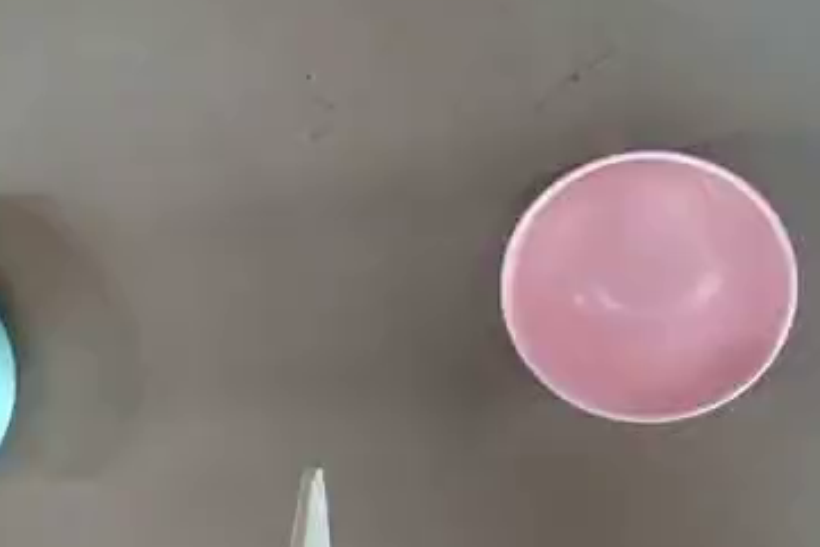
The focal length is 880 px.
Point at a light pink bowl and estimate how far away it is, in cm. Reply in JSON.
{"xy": [648, 278], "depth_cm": 41.3}
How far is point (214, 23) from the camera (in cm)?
45.7
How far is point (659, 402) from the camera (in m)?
0.392
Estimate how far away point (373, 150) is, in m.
0.451
